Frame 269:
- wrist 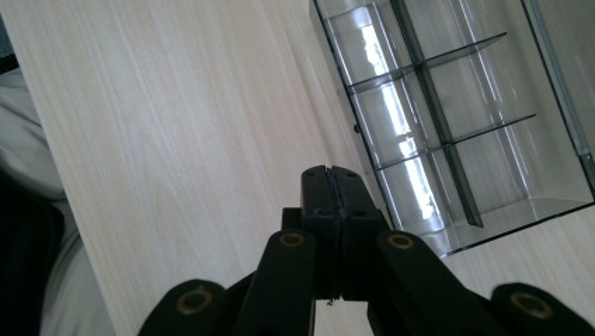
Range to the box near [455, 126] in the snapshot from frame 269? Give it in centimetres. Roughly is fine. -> I'd estimate 23 cm.
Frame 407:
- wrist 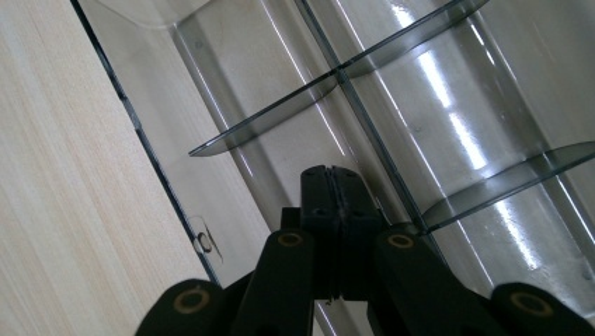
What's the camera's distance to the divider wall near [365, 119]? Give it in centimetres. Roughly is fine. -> The divider wall near [365, 119] sits about 12 cm away.
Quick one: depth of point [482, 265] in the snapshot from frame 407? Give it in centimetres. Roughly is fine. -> 12 cm or so.
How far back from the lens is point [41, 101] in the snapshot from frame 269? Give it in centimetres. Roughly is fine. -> It's 23 cm away.
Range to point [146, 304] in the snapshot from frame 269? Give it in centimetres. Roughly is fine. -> About 23 cm from the camera.
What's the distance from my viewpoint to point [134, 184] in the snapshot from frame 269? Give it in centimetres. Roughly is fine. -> Point [134, 184] in the snapshot from frame 269 sits about 23 cm away.
